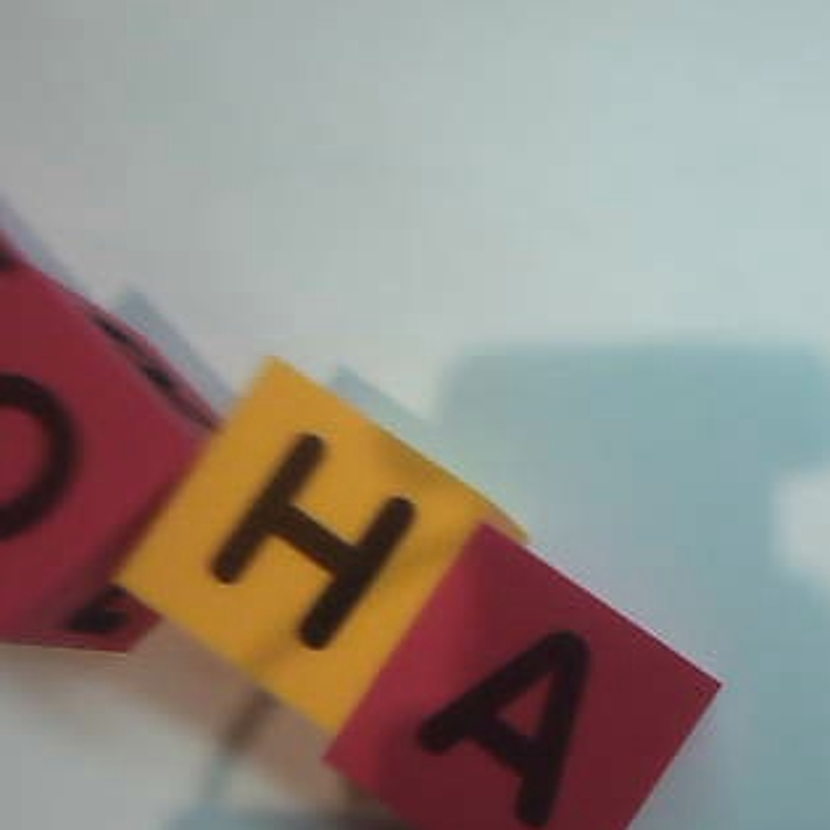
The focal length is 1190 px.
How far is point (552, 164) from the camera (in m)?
0.27
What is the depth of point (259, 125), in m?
0.28
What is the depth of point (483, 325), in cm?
26.8
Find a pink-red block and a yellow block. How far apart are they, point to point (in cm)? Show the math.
Pink-red block: at (528, 715), depth ≈ 20.6 cm
Yellow block: at (241, 588), depth ≈ 21.4 cm
Offset across the image ≈ 5.6 cm
Depth offset = 21.4 − 20.6 = 0.8 cm
Total distance = √(offset across the image² + depth offset²) = √(5.6² + 0.8²) = 5.7 cm
